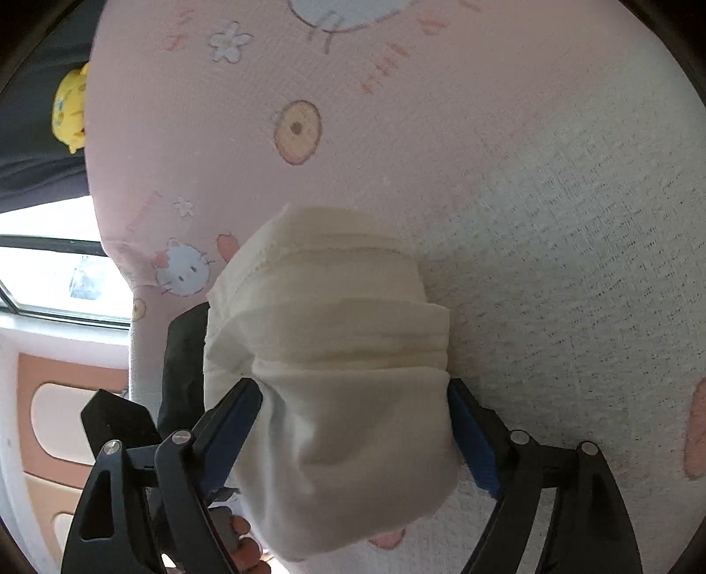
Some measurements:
Is the separation between the point at [423, 398] and the camera under 18 centimetres? yep
Let me know the depth of the point at [386, 417]. Roughly is fine. 10 centimetres
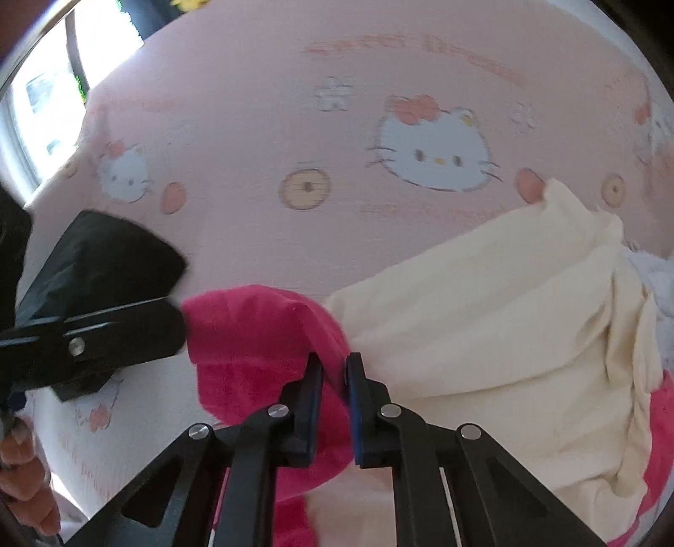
Is the separation between the point at [397, 444] and the camera under 10 centimetres? yep
Let me know the depth of the point at [351, 143]. Roughly is fine. 30 centimetres
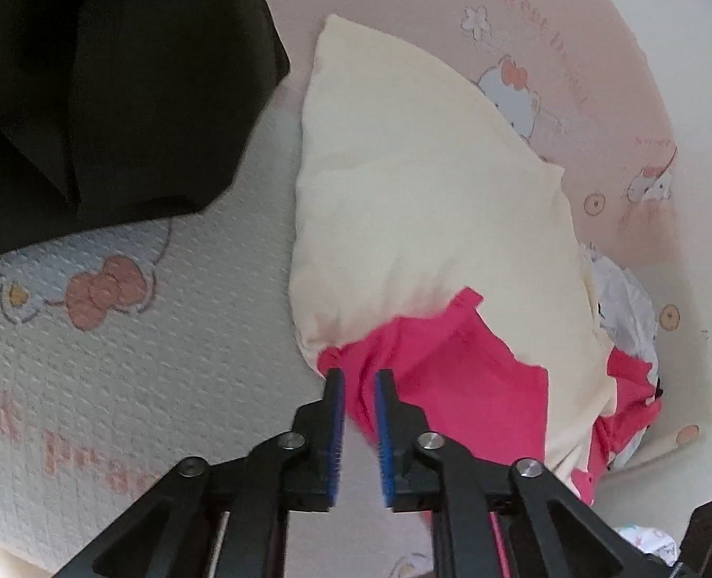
Is the separation between the cream shirt at pixel [415, 186] and the camera under 12 centimetres? nope
Let me know the depth of the point at [356, 444]. Roughly is fine. 18 centimetres
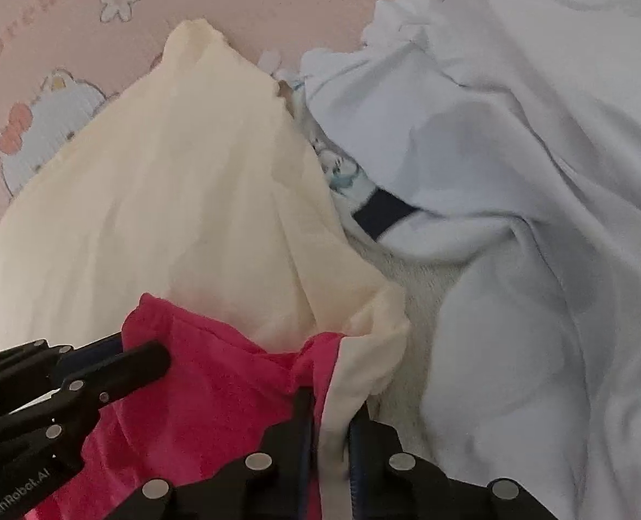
Is the separation between the point at [463, 237] and the camera under 10 centimetres? nope
Let me know the depth of the point at [266, 189]. Roughly is fine. 18 centimetres
